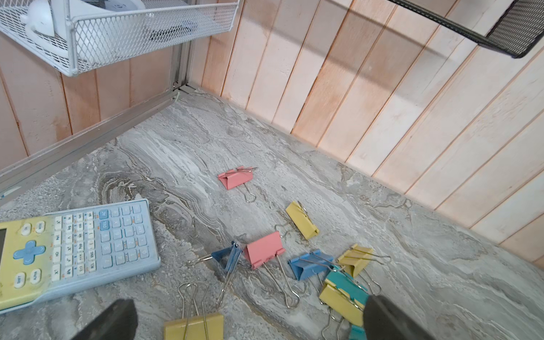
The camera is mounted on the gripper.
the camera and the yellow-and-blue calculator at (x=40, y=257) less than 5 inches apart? nope
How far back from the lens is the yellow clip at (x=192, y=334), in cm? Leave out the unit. 20.2
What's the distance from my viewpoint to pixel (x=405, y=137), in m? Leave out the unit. 0.503
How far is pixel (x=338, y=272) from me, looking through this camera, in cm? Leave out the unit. 29.9
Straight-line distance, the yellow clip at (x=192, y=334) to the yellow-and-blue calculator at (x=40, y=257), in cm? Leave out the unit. 14.5
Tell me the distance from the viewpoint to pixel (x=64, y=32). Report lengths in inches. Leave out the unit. 8.0
